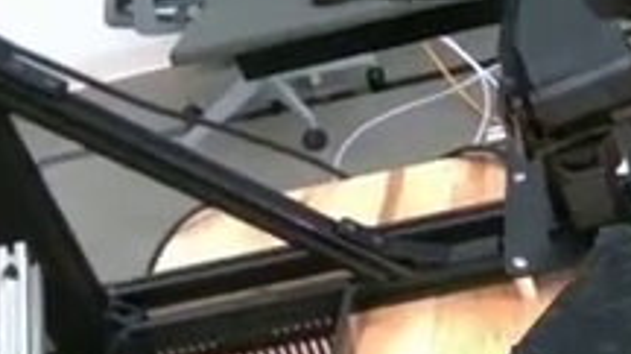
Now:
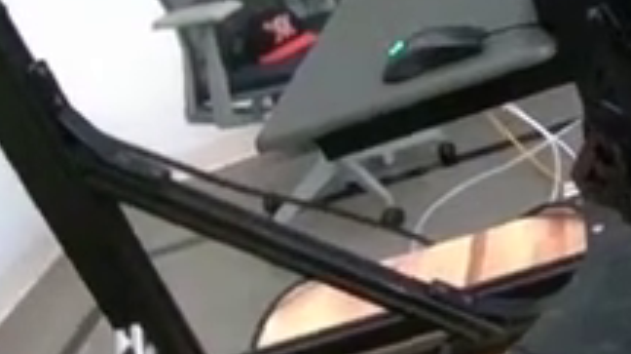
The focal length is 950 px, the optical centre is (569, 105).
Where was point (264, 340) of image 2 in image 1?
[160, 266]
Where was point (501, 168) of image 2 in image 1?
[429, 98]
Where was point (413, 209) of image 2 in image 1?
[336, 133]
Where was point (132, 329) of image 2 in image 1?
[16, 245]
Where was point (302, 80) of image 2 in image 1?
out of view
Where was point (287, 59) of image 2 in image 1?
out of view
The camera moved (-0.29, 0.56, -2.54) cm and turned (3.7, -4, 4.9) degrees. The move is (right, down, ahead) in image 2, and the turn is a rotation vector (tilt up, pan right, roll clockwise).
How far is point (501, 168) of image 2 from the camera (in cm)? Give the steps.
Match in image 1: (429, 98)
Lens distortion: small
Without the rotation = (429, 98) rotated by (-3.7, 4, -4.9) degrees = (498, 168)
Parallax in x = 498 - 501 = -3 px, too small to triangulate
Estimated depth ≈ 287.6 cm
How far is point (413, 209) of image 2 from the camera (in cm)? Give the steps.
Match in image 1: (336, 133)
Lens distortion: small
Without the rotation = (336, 133) rotated by (-3.7, 4, -4.9) degrees = (410, 211)
Parallax in x = 410 - 413 = -3 px, too small to triangulate
Estimated depth ≈ 282.7 cm
